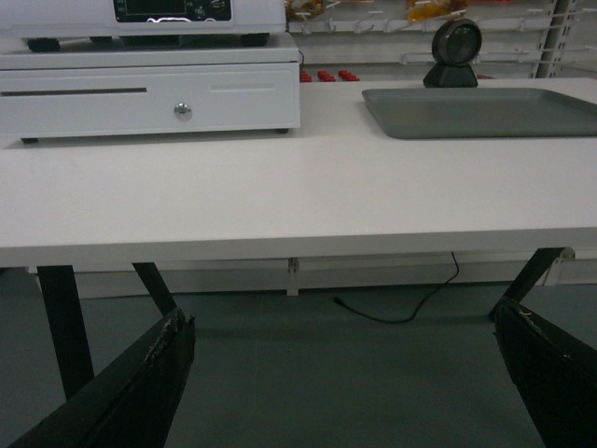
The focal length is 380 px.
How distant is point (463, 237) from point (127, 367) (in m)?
0.285

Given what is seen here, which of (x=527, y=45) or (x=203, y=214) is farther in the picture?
(x=527, y=45)

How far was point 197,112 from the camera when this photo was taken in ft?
1.596

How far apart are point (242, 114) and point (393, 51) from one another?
106.5 cm

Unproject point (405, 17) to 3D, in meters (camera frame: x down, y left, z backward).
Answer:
(-0.738, -0.343, -1.289)

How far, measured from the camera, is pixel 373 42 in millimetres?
1333

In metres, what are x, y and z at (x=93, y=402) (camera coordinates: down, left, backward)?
(0.031, 0.038, -0.067)

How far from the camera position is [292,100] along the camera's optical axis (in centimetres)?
49.2

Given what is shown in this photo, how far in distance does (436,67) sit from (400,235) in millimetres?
629

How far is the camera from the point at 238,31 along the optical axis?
454mm

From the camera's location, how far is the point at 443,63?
765mm

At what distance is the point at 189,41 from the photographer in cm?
48.8

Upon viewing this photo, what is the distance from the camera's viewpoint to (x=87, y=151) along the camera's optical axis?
1.541ft

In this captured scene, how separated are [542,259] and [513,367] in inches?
43.15

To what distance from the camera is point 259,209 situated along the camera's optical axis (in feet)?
1.123

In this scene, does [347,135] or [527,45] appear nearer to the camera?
[347,135]

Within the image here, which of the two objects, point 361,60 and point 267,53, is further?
point 361,60
